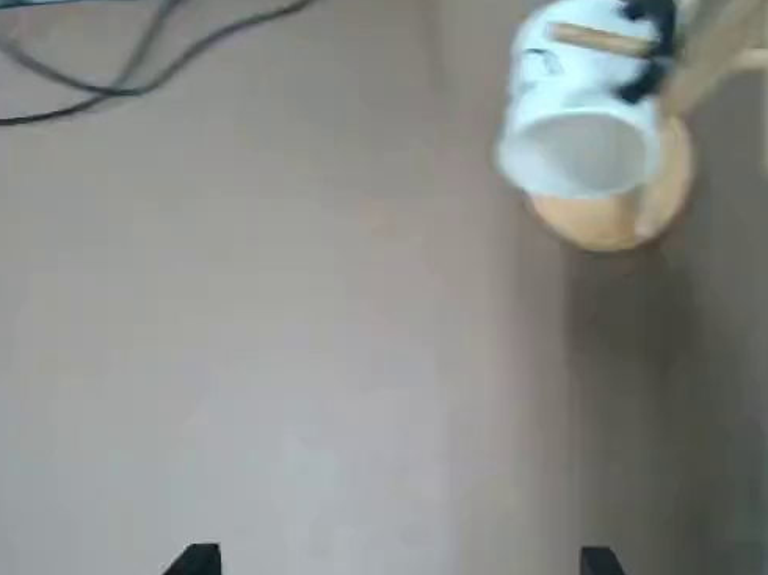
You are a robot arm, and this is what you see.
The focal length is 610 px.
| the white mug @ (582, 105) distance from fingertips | 10.7 inches |
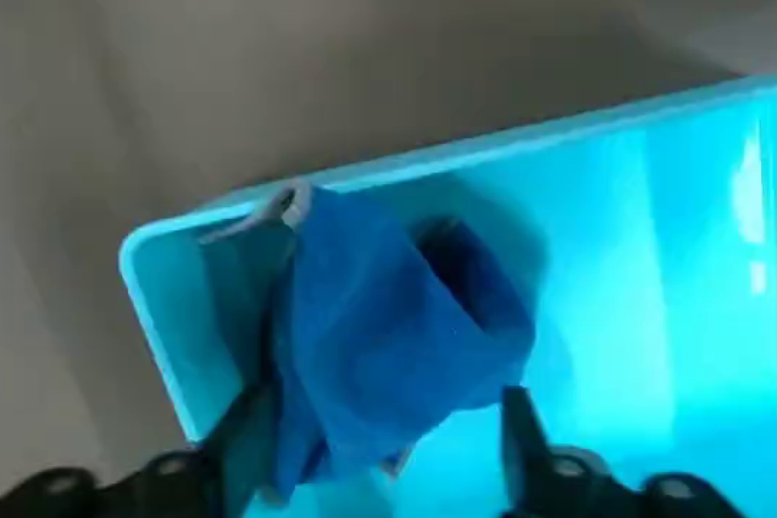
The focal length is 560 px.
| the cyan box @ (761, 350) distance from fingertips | 11.2 inches |
